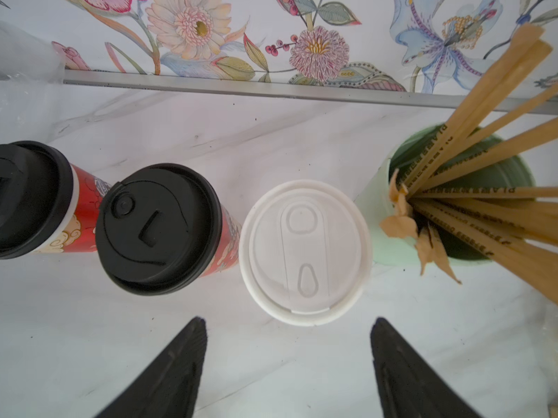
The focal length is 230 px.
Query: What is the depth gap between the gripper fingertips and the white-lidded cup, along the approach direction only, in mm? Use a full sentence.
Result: The remaining forward travel before the fingers are even with the white-lidded cup is 54 mm.
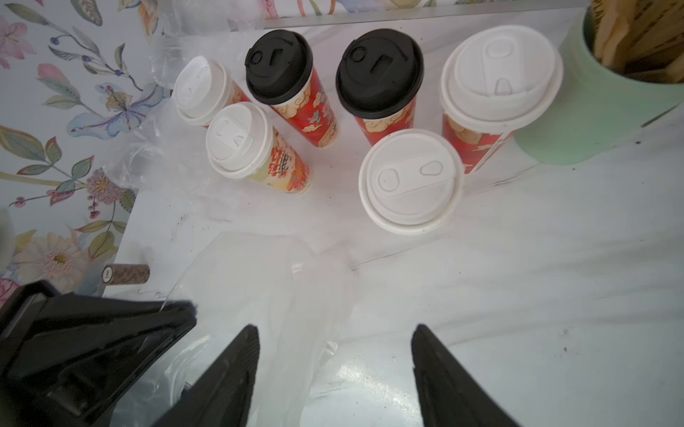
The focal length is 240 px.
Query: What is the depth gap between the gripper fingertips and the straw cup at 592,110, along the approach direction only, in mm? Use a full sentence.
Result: The remaining forward travel before the fingers are even with the straw cup at 592,110 is 177 mm.
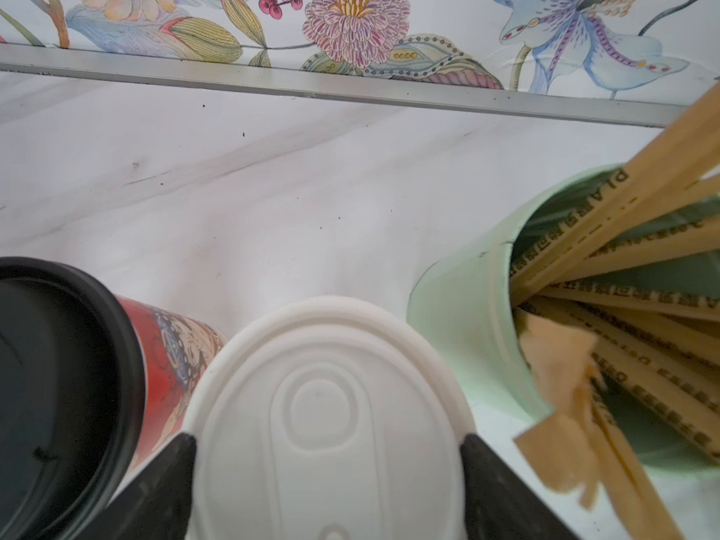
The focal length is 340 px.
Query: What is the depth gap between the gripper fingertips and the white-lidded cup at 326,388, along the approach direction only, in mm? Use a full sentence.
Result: The remaining forward travel before the fingers are even with the white-lidded cup at 326,388 is 6 mm.
